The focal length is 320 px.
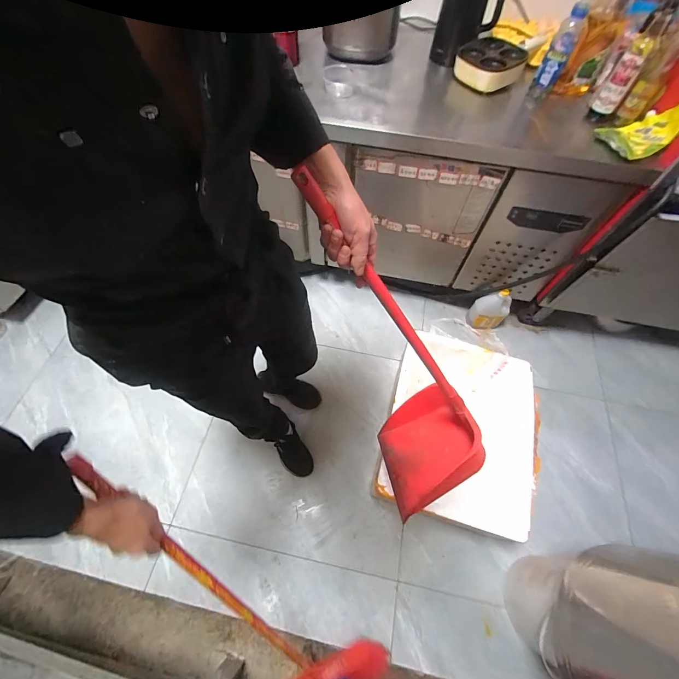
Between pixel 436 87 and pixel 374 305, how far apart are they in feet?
2.986

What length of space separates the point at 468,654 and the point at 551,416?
902 millimetres

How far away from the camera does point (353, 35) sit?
107.2cm

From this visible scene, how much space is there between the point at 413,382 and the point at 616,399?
3.103 feet

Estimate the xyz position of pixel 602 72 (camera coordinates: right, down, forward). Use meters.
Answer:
(0.825, -0.837, 1.002)

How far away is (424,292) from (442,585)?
1.287 m

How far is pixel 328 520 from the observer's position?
114.5 cm

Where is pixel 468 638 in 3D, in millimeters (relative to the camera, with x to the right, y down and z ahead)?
(412, 953, 1017)

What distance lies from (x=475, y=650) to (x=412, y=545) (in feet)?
1.086

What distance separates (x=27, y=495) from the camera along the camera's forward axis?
1.130 ft

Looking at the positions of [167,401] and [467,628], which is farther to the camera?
[167,401]

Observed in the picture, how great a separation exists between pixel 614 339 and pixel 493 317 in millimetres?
613

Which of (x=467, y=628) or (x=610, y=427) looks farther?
(x=610, y=427)

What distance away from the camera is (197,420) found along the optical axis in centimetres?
131.9

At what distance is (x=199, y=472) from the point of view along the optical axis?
1.203m

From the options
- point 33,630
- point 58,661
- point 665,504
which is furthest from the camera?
point 665,504

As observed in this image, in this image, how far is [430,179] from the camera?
1015mm

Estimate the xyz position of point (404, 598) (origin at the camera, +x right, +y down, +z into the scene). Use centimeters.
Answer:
(21.5, 85.2, 105.1)

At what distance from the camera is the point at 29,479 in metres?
0.350

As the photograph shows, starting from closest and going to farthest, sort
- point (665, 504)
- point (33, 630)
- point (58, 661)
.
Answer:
point (58, 661) < point (33, 630) < point (665, 504)

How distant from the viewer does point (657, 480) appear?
1.241 metres

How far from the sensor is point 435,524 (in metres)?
1.130

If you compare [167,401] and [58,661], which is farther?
[167,401]
